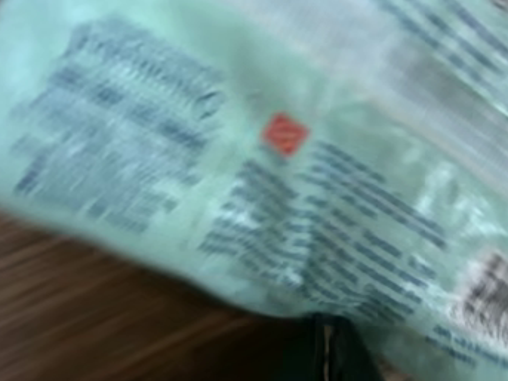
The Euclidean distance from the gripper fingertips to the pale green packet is 4.8 centimeters.
